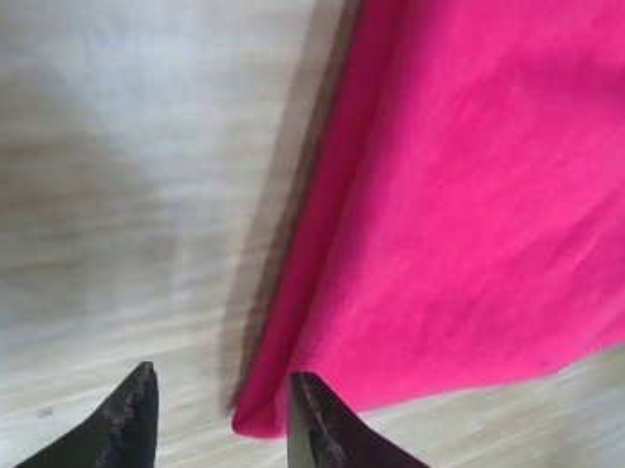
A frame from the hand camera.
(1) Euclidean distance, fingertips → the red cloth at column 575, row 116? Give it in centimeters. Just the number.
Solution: 10.5
